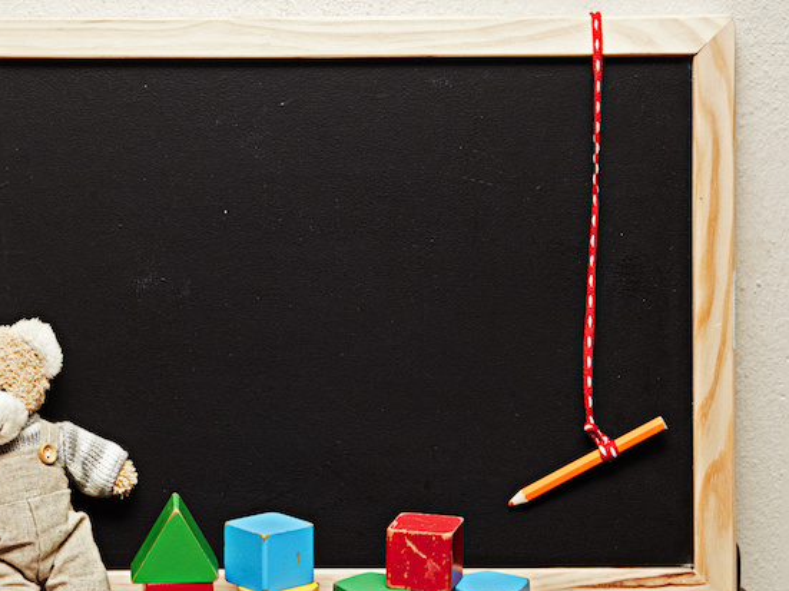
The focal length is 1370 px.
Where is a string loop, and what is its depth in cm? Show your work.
Pixel: (592, 249)
Edge pixels: (596, 13), (600, 455)
Span in the image = sqrt((600 - 596)^2 + (455 - 13)^2) = 442 px
Actual span ≈ 21.3 cm
Distance = focal length * actual span / span in the image = 1370 * 21.3 / 442 = 66.0 cm
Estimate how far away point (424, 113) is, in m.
0.66
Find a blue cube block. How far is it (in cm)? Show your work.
Pixel: (269, 551)
Edge pixels: (225, 550), (314, 554)
Span in the image = sqrt((314 - 225)^2 + (554 - 550)^2) = 89 px
Actual span ≈ 3.9 cm
Distance = focal length * actual span / span in the image = 1370 * 3.9 / 89 = 60.0 cm
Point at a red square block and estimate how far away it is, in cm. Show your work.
Pixel: (426, 551)
Edge pixels: (391, 587), (458, 517)
Span in the image = sqrt((458 - 391)^2 + (587 - 517)^2) = 97 px
Actual span ≈ 4.2 cm
Distance = focal length * actual span / span in the image = 1370 * 4.2 / 97 = 59.3 cm
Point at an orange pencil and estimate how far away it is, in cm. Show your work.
Pixel: (584, 462)
Edge pixels: (509, 504), (663, 421)
Span in the image = sqrt((663 - 509)^2 + (504 - 421)^2) = 175 px
Actual span ≈ 8.5 cm
Distance = focal length * actual span / span in the image = 1370 * 8.5 / 175 = 66.5 cm
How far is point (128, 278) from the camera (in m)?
0.66
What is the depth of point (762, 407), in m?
0.69
